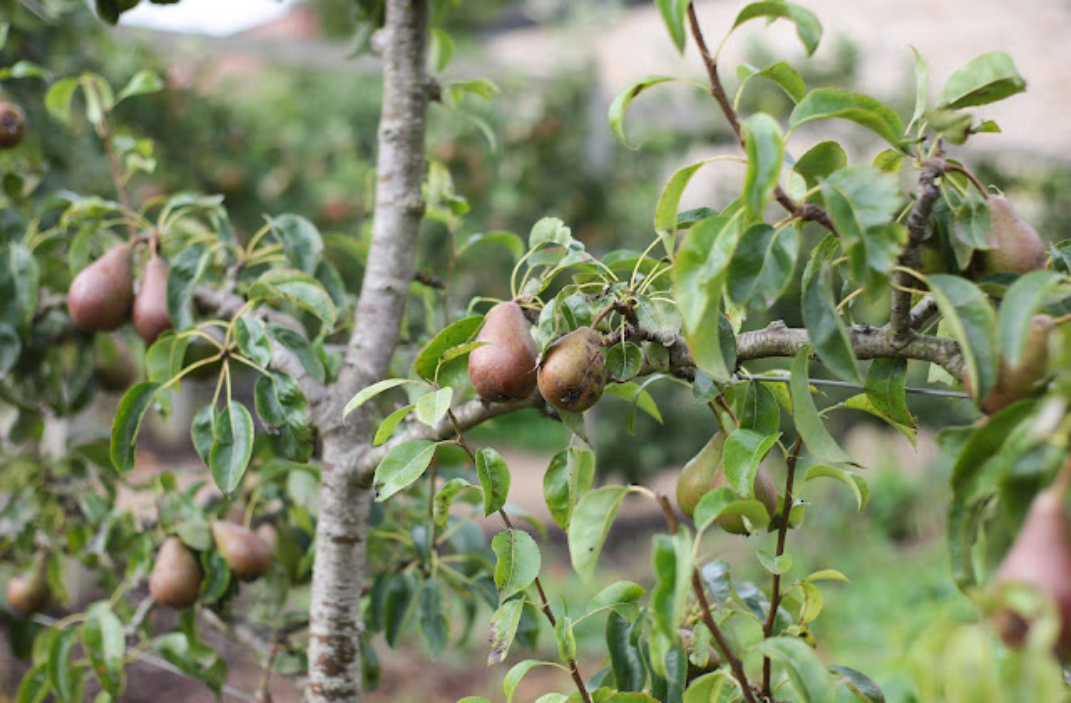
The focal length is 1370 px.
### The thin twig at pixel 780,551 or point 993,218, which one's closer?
Point 993,218

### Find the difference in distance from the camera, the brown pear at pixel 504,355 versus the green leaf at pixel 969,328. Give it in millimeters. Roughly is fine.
185mm

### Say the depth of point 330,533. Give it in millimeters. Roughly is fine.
1387mm

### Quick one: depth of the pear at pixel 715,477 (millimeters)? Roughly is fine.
1107mm

